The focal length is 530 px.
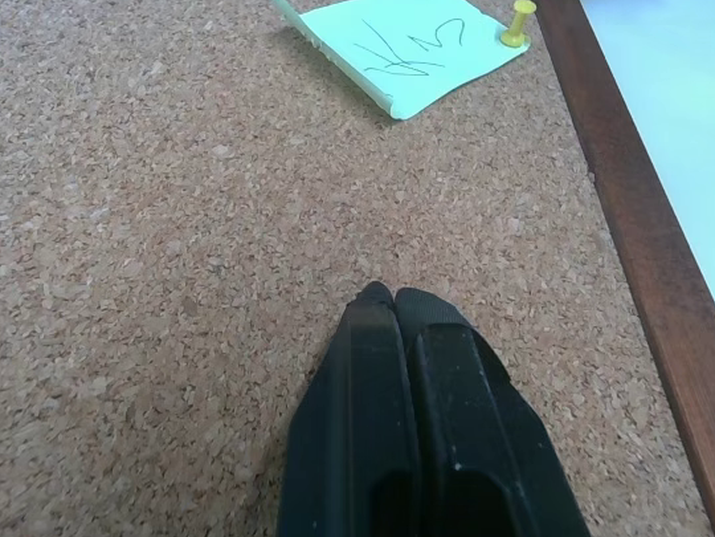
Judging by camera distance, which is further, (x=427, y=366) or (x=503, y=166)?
(x=503, y=166)

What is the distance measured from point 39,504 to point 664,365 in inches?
4.64

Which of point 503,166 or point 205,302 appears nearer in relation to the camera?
point 205,302

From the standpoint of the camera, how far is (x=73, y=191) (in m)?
0.112

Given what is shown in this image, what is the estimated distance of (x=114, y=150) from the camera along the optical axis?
12.1 cm

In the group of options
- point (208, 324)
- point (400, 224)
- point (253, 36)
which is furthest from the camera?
point (253, 36)

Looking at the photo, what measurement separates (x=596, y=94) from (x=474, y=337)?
11.5 centimetres

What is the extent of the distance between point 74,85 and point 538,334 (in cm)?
12.8

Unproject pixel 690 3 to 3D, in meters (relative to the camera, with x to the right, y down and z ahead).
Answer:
(0.142, -0.113, 0.218)

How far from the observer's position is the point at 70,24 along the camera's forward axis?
0.474 feet

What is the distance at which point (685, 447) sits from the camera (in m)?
0.100

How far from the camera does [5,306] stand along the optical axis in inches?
3.76

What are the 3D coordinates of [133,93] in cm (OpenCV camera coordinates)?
(-5.8, -4.5, 13.2)

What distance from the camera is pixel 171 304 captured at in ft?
0.331

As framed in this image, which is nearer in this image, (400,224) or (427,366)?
(427,366)

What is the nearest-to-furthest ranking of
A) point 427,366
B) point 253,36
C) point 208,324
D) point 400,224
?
1. point 427,366
2. point 208,324
3. point 400,224
4. point 253,36

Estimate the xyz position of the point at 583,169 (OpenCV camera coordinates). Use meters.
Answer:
(0.061, -0.027, 0.141)

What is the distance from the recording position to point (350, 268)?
0.112m

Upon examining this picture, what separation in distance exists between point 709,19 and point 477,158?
0.511 feet

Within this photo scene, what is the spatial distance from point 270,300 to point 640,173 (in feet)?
0.349

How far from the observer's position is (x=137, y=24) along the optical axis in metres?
0.148

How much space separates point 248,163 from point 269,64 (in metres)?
0.040

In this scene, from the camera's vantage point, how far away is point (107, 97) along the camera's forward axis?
13.0 cm
